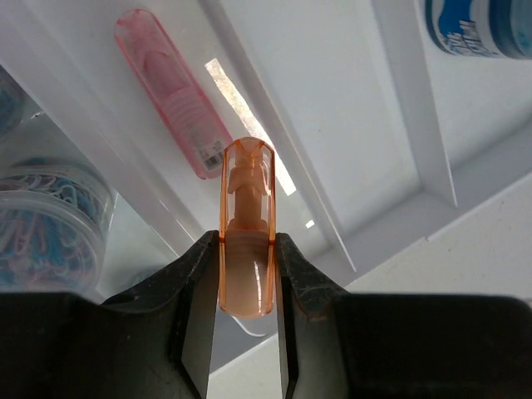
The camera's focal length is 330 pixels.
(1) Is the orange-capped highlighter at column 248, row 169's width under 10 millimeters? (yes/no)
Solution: No.
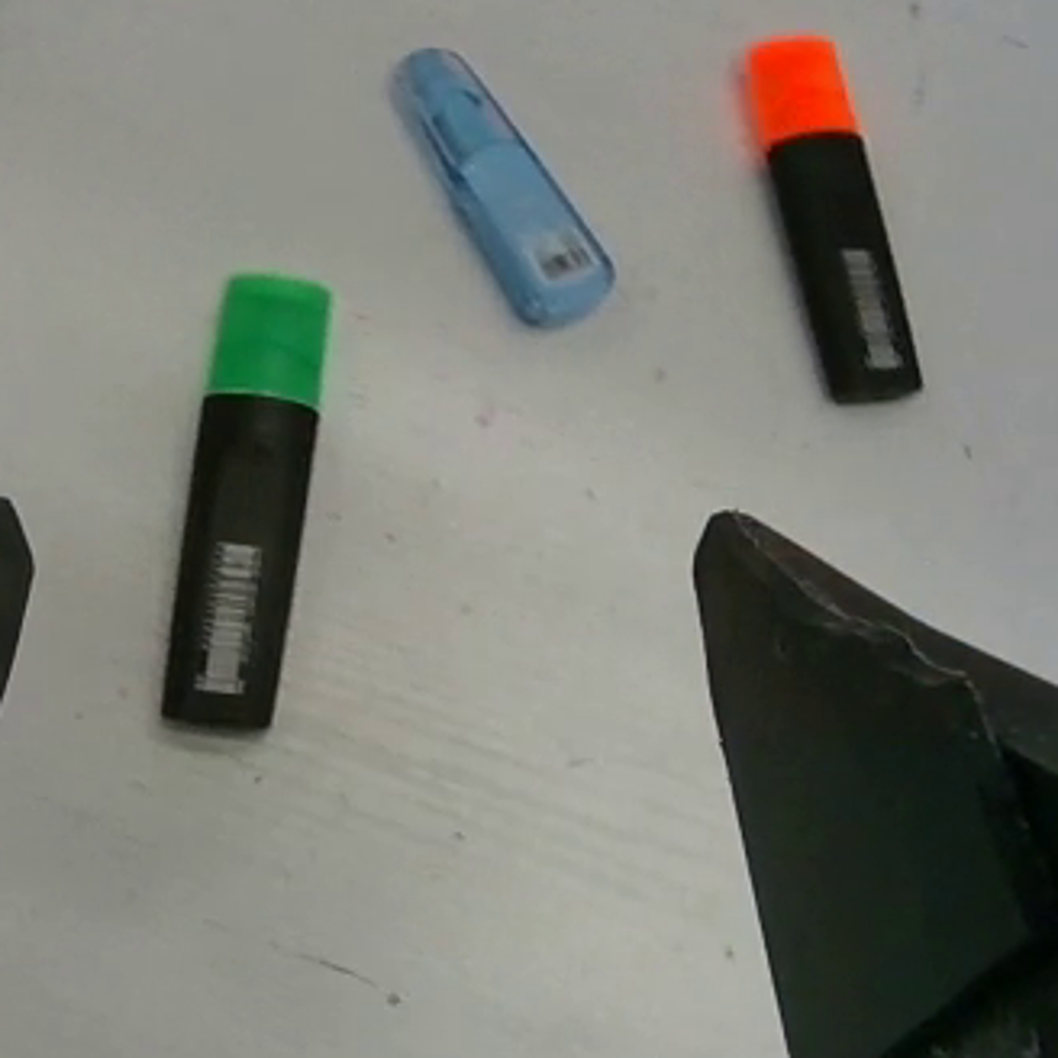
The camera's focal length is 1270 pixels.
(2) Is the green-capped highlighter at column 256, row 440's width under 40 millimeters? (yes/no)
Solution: Yes.
